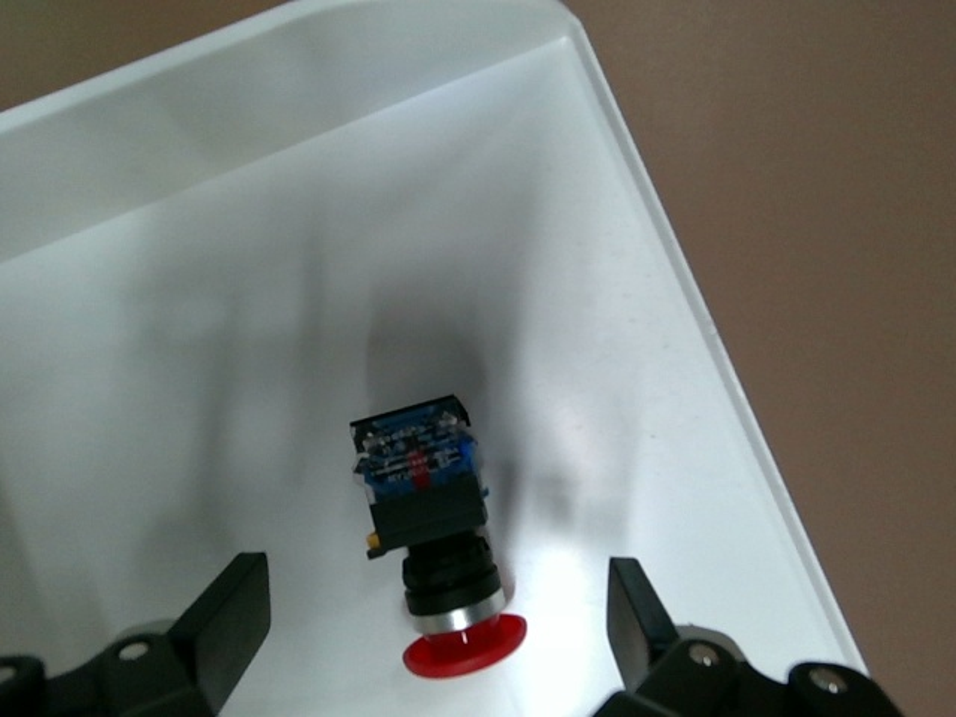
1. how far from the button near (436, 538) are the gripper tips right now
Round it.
about 1 centimeter
